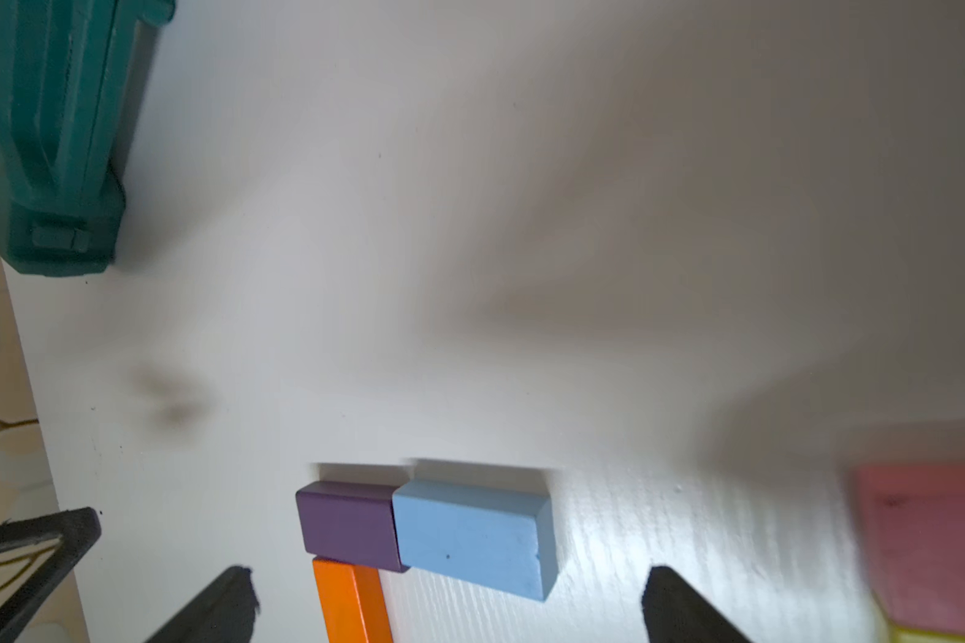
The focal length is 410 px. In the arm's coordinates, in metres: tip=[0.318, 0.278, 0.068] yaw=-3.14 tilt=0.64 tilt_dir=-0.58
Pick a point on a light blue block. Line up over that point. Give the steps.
Light blue block: at (470, 541)
Going straight down, the gripper lands at: (520, 513)
Gap right in the picture: about -0.018 m
Gap up in the picture: about -0.015 m
Picture right, in the arm's axes = (cos(yaw), sin(yaw)) = (cos(-3.14), sin(-3.14)) = (-1.000, -0.002)
Picture up, in the arm's axes = (-sin(yaw), cos(yaw)) = (0.002, -1.000)
Move = gap right * picture right + gap up * picture up = -0.018 * (-1.000, -0.002) + (-0.015) * (0.002, -1.000) = (0.018, 0.015) m
New position = tip + move = (0.318, 0.278) + (0.018, 0.015) = (0.336, 0.293) m
Distance to move = sqrt(0.018^2 + 0.015^2) = 0.023 m
Lined up before moving (within 0.02 m)? 0.023 >= 0.02, so no
